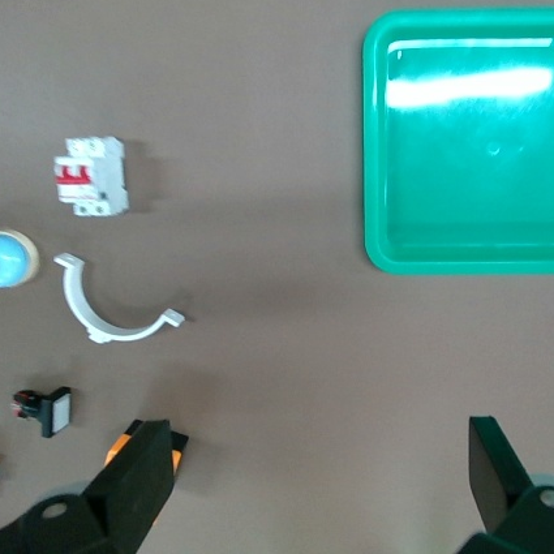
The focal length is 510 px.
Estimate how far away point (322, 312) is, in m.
0.576
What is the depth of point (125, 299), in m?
0.579
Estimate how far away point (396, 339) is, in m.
0.581
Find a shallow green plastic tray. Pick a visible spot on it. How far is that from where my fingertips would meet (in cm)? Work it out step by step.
Where the fingertips would meet: pixel (320, 426), depth ≈ 16.4 cm
Shallow green plastic tray: pixel (531, 131), depth ≈ 52.9 cm
Ahead = object depth - fingertip depth = 52.9 - 16.4 = 36.5 cm
Right of the fingertips ≈ 19.7 cm
Down from the fingertips ≈ -17.8 cm
Distance = √(ahead² + right² + down²) = √(36.5² + 19.7² + (-17.8)²) = 45.1 cm
